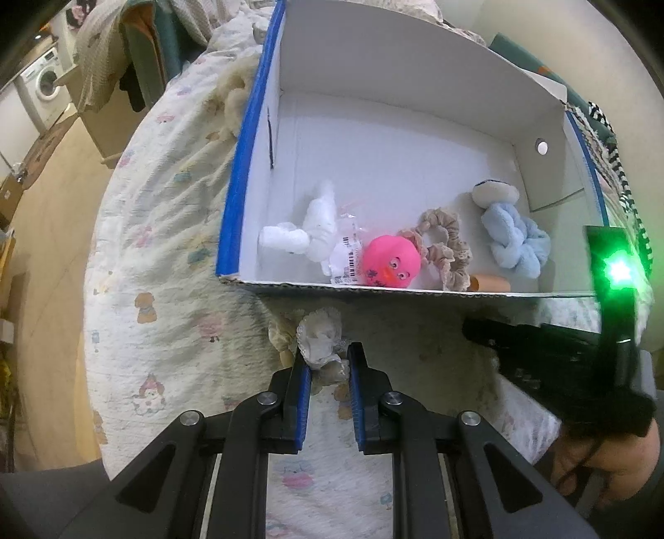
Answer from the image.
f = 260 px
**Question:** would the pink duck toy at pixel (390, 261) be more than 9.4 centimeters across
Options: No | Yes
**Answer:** No

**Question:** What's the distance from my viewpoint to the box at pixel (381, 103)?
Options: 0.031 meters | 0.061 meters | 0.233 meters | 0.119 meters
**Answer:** 0.233 meters

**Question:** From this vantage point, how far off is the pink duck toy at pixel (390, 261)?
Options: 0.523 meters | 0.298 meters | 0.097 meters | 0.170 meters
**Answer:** 0.170 meters

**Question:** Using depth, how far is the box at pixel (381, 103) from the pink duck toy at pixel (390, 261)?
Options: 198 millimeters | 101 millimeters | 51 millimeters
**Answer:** 198 millimeters

